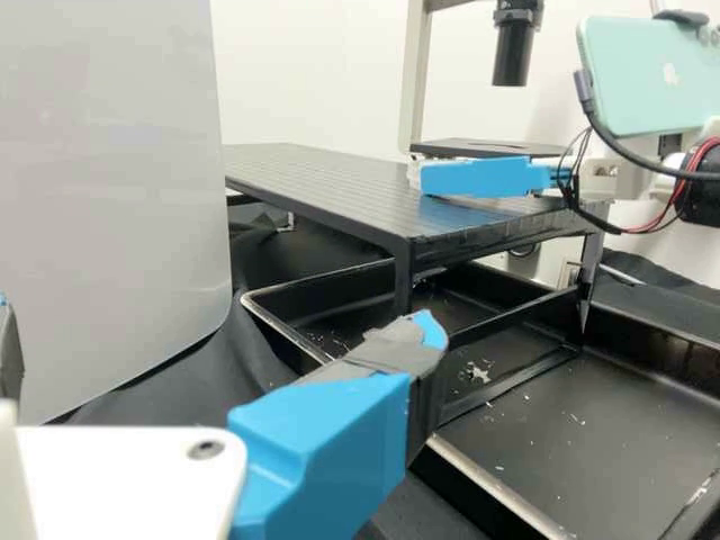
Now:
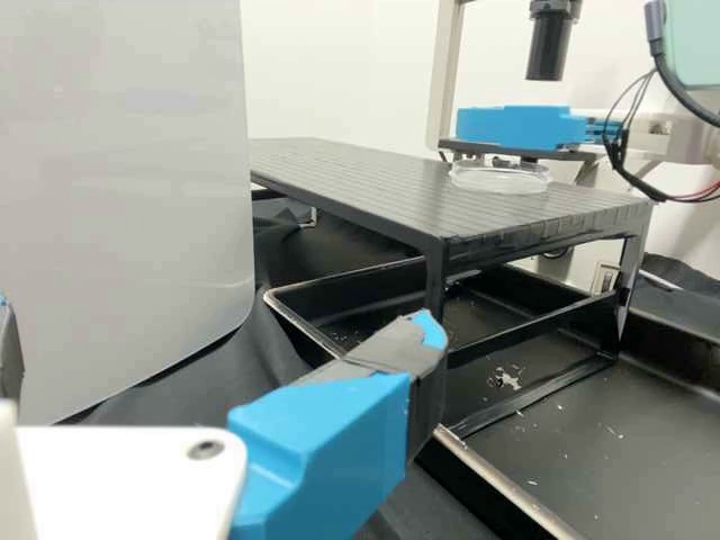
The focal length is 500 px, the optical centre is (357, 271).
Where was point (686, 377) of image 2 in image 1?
[645, 365]
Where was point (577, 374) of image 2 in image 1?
[543, 365]
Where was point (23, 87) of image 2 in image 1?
out of view
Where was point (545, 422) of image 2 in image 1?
[512, 412]
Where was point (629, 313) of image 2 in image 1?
[591, 306]
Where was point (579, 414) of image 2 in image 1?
[545, 403]
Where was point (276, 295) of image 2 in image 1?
[253, 297]
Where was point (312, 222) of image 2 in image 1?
[289, 226]
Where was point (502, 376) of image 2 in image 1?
[472, 369]
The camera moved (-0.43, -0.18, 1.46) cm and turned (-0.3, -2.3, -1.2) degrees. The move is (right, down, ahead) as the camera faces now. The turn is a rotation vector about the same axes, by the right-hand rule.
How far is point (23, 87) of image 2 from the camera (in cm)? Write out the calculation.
In image 1: out of view, so can't triangulate
Estimated depth ≈ 28.9 cm
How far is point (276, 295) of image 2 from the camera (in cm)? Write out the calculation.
In image 1: (253, 297)
Lens distortion: small
Corrected for the turn = (253, 297) rotated by (0.3, 2.3, 1.2) degrees = (273, 292)
Disparity in x = 273 - 276 = -3 px, too small to triangulate
Estimated depth ≈ 49.1 cm
